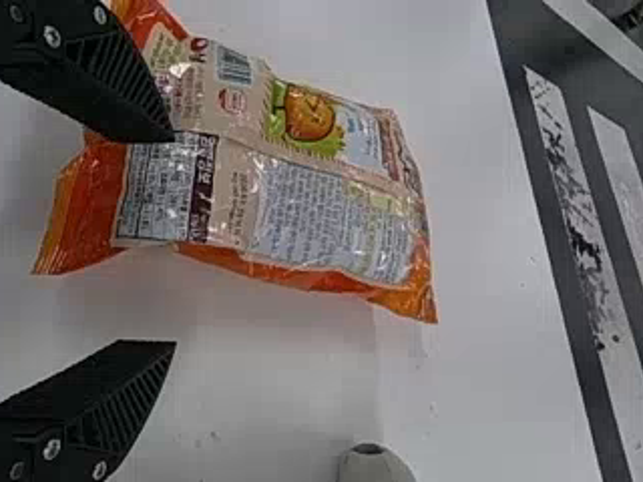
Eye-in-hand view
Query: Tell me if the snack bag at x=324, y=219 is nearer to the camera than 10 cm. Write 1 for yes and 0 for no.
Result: 0
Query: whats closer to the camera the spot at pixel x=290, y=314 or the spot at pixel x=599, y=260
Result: spot at pixel x=290, y=314
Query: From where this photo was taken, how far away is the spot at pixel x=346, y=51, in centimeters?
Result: 40.3
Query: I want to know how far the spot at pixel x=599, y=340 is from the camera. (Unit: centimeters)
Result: 200.4
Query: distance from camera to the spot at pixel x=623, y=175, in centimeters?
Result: 288.6
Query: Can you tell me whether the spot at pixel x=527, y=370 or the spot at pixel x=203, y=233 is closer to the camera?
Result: spot at pixel x=203, y=233
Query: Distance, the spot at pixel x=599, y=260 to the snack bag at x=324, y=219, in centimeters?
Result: 250.4
